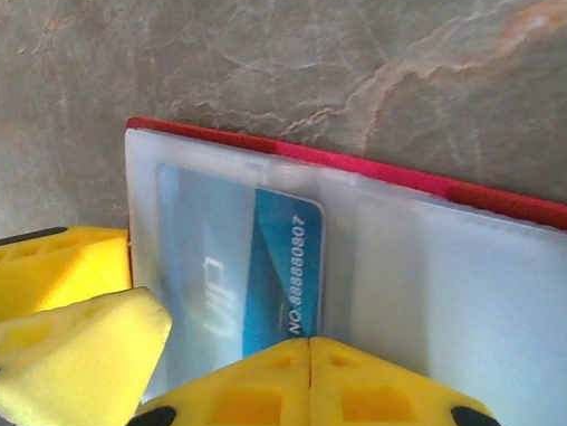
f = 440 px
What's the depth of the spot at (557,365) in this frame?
about 2.5 in
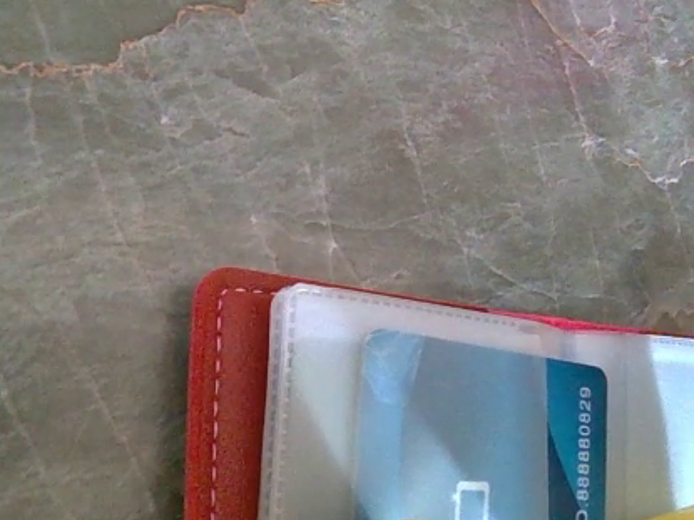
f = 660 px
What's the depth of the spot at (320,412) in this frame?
about 3.6 in
